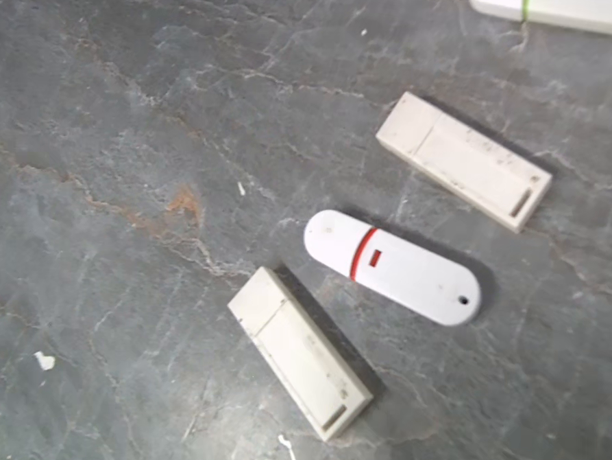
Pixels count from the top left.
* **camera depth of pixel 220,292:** 0.176 m
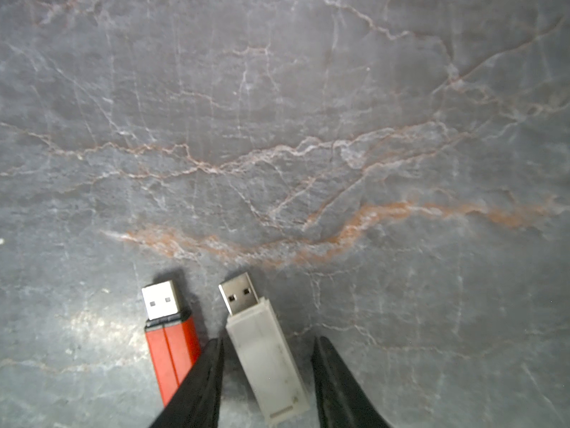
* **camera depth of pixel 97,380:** 0.094 m
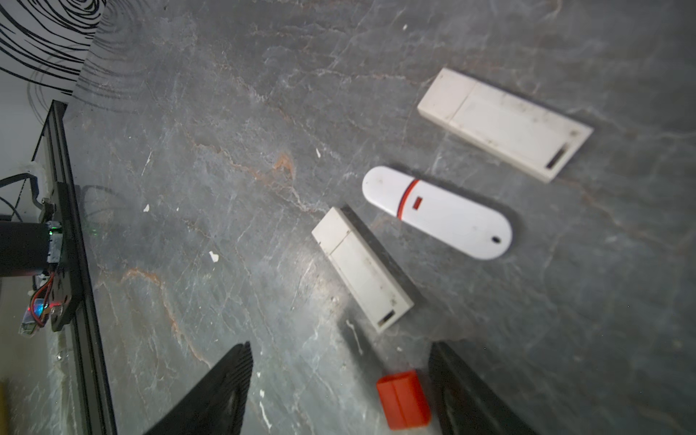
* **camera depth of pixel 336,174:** 0.130 m
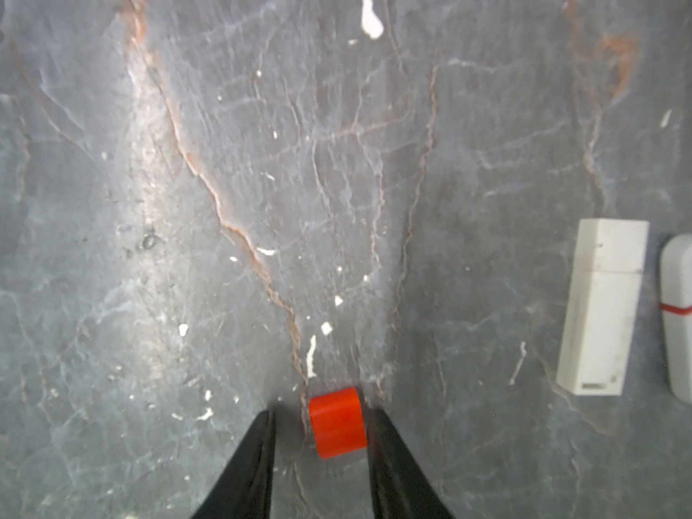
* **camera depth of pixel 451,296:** 0.101 m
